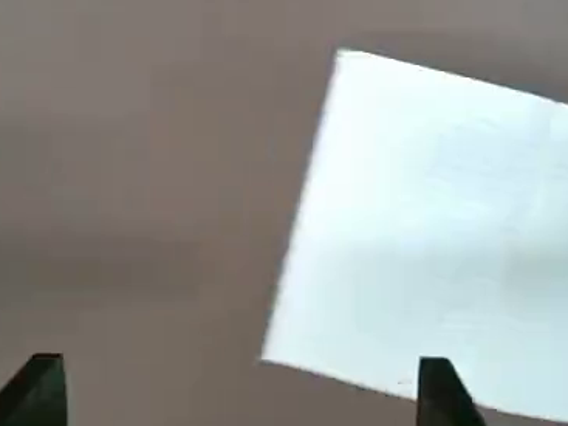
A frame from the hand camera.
The gripper must shift which way to line up with the notebook, left or right?
Right

Please estimate how far the notebook lies ahead of the gripper tips along its pointing axis. Give it in centimetres.
23.0cm

